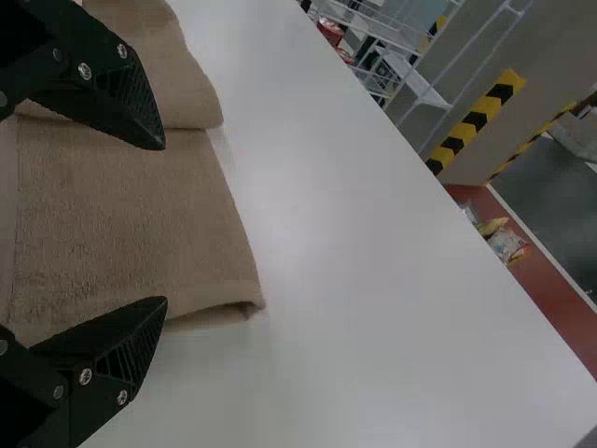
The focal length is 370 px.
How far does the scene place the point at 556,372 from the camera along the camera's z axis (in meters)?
0.374

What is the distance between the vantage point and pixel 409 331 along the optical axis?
1.055 ft

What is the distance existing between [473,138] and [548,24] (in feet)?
2.142

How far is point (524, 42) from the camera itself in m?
1.867

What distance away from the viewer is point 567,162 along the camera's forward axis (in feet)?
15.628

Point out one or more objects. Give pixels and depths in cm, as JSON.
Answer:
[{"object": "towel", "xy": [120, 204], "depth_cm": 25.6}]

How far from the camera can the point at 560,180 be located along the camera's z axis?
4.079 meters

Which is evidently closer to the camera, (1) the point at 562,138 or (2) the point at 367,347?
(2) the point at 367,347

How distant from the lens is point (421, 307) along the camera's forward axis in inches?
13.74

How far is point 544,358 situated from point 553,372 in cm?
1.5

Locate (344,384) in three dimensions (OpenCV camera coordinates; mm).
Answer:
(30, 116, 261)

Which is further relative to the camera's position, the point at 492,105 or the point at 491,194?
the point at 491,194

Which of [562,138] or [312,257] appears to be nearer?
[312,257]

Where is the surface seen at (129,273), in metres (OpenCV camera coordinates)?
(-0.108, 0.032, 0.227)

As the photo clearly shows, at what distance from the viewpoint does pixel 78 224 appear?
0.768 feet

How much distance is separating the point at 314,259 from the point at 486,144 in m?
2.397

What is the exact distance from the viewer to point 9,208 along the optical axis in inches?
8.83

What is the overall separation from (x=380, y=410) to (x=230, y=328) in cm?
12.1
